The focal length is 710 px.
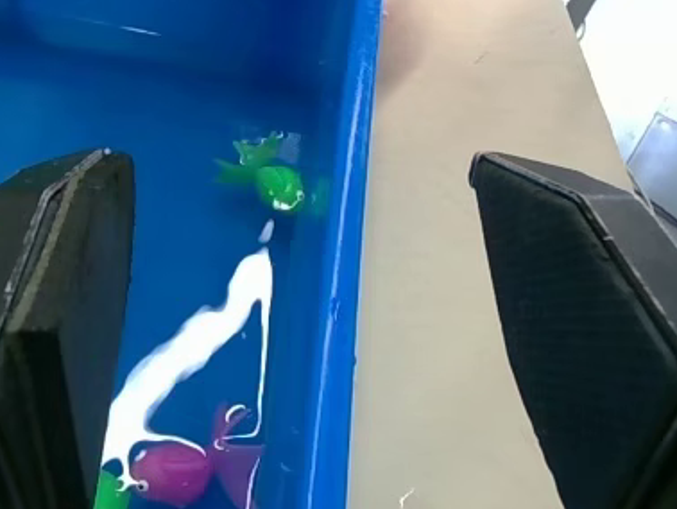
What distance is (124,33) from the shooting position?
290 mm

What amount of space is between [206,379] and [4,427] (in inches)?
6.73

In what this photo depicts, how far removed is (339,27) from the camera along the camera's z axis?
28.1 centimetres

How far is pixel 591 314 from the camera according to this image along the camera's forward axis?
2.79 inches

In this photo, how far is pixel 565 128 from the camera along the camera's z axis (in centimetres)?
37.4

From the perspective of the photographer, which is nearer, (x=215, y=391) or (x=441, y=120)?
(x=215, y=391)

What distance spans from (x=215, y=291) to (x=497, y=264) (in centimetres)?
16.2

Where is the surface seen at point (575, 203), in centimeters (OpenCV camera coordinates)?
(2.4, -0.5, 7.5)

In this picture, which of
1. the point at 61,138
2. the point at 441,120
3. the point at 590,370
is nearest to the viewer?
the point at 590,370

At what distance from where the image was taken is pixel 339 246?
0.20 meters

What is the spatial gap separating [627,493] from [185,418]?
0.542 feet

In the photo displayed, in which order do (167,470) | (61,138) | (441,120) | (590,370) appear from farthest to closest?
(441,120)
(61,138)
(167,470)
(590,370)

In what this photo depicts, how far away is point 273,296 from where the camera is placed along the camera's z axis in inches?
9.68

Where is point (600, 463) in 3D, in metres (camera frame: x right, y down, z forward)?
(0.025, 0.020, 0.071)

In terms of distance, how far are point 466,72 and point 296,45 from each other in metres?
0.13

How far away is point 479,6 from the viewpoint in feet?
1.41

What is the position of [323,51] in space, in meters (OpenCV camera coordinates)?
(-0.007, -0.085, 0.293)

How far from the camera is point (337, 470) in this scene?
0.547 ft

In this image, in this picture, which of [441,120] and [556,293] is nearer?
[556,293]

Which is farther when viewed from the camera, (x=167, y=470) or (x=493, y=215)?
(x=167, y=470)

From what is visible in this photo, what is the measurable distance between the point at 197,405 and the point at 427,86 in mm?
225

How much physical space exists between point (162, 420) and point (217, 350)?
1.17 inches

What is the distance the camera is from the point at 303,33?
289 millimetres
